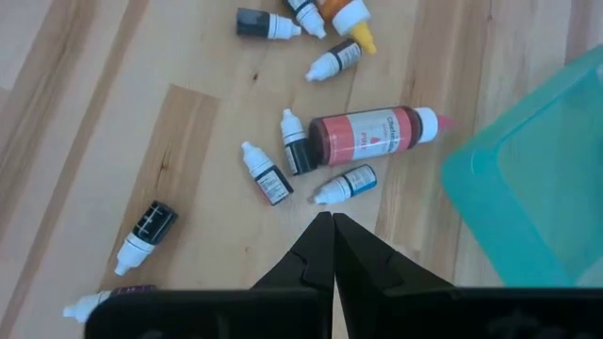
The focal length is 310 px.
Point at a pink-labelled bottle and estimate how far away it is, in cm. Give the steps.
Position in the image: (356, 136)
Edges: (377, 109), (384, 155)
Apparent size = √((384 - 377)² + (155 - 109)²) = 47 px
Physical size ≈ 3.4 cm
Distance from the camera = focal length · physical size / apparent size = 310 · 3.4 / 47 = 22.4 cm
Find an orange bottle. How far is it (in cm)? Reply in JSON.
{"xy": [344, 15], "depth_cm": 23.2}
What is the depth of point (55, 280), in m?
0.189
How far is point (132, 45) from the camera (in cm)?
21.6
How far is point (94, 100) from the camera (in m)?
0.206
